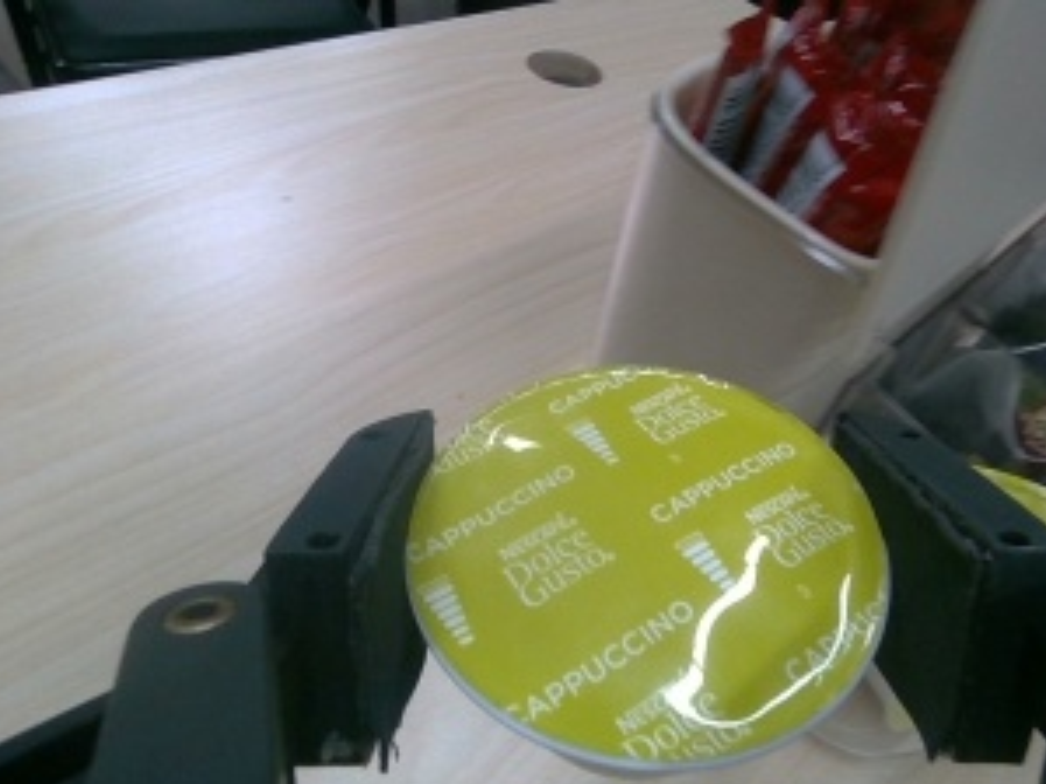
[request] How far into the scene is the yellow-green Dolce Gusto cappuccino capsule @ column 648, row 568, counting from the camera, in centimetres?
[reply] I'd estimate 8.1 centimetres.
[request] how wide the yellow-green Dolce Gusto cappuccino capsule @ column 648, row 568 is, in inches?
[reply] I'd say 2.0 inches.
